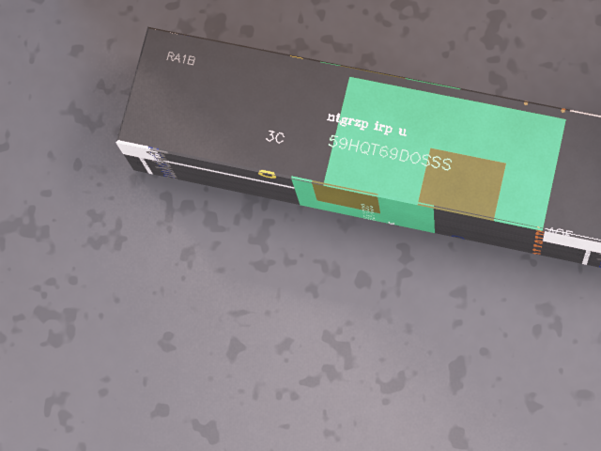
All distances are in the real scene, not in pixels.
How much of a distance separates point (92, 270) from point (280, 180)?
80 mm

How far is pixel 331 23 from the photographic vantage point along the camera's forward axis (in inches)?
25.15

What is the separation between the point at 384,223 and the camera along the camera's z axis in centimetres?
61.8

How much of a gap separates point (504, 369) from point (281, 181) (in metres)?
0.102

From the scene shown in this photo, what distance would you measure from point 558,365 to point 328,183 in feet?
0.337

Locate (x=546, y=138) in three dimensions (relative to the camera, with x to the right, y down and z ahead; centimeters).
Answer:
(8.3, -2.9, 58.4)

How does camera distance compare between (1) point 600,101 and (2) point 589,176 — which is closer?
(2) point 589,176

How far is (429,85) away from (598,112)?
70mm

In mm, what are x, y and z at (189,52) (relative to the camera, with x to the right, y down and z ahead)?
(-39, -61, 603)

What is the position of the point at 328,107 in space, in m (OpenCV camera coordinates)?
(0.010, -0.041, 0.593)

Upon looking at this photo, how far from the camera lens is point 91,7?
0.649 m

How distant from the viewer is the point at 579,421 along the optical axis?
0.594 m

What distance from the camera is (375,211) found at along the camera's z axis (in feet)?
1.985

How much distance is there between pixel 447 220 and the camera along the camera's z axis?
0.593 m

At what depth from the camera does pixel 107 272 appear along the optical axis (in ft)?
2.042

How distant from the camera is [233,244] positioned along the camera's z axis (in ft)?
2.037

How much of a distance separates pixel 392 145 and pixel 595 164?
6.9cm

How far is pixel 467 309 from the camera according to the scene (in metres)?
0.607

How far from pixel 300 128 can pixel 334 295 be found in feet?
0.207

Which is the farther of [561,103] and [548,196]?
[561,103]
